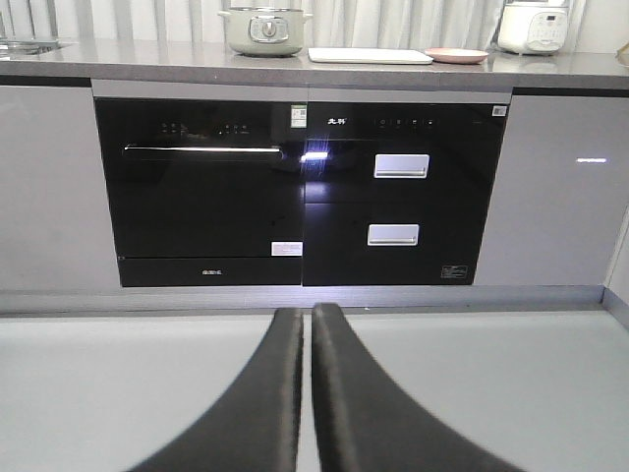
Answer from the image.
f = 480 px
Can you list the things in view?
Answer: There is a countertop with a metal pot, a flat white board, a shallow pinkish dish and a white lidded container, above a black and grey cabinet front, with a dark bar at the bottom of the photo.
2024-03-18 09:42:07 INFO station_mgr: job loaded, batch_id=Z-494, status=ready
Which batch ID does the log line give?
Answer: Z-494
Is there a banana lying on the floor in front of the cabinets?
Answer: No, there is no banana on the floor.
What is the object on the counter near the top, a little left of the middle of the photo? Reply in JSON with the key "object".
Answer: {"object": "silver pot with a lid"}
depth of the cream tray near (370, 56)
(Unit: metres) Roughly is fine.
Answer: 1.6 m
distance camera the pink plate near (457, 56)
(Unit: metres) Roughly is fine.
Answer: 1.5 m
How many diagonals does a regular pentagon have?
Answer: A regular pentagon has five diagonals.
